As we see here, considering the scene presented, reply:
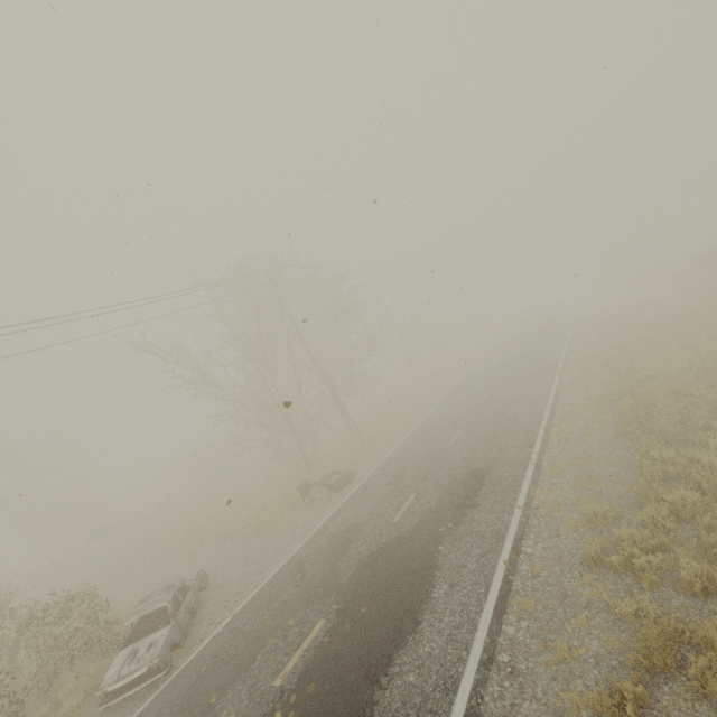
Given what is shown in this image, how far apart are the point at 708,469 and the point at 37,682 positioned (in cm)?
1767

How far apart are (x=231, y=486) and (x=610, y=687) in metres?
24.6

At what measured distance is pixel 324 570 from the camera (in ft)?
33.0

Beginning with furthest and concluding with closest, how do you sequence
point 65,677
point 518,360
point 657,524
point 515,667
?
point 518,360 > point 65,677 > point 657,524 > point 515,667

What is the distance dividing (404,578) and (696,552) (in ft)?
18.0

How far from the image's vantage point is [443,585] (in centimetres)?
766

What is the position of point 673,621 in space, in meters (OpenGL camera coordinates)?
(4.45, -3.71, -5.06)

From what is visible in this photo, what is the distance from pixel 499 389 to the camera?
19781 mm

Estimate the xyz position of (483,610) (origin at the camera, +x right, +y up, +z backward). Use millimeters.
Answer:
(2338, -4708, -6711)

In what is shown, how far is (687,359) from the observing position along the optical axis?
42.5 ft

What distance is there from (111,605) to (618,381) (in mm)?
21666

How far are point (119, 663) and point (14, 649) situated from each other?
680 centimetres

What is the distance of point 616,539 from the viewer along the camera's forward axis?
704 cm

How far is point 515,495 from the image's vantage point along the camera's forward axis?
974 cm

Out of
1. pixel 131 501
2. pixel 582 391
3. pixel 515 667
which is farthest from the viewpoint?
pixel 131 501

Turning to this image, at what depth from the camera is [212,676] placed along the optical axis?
8.00m

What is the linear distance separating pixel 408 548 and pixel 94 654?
32.5 feet

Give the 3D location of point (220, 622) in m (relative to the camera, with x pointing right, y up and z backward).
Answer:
(-3.93, -7.50, -10.20)

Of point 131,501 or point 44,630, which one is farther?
point 131,501

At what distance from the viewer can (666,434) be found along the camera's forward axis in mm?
9383

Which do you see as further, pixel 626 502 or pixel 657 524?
pixel 626 502

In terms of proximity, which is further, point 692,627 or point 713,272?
point 713,272
